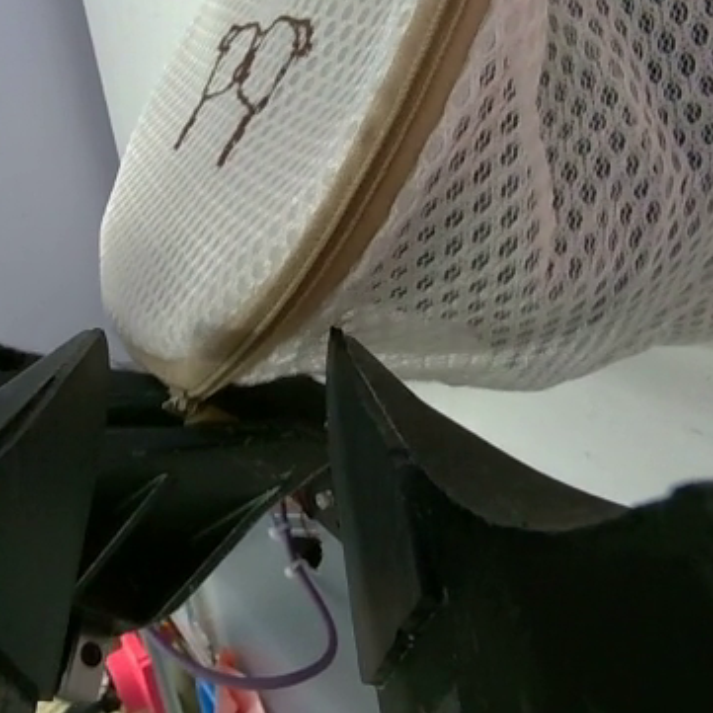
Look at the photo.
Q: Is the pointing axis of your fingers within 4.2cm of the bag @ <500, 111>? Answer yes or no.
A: no
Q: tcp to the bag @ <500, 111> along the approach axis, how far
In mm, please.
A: about 19mm
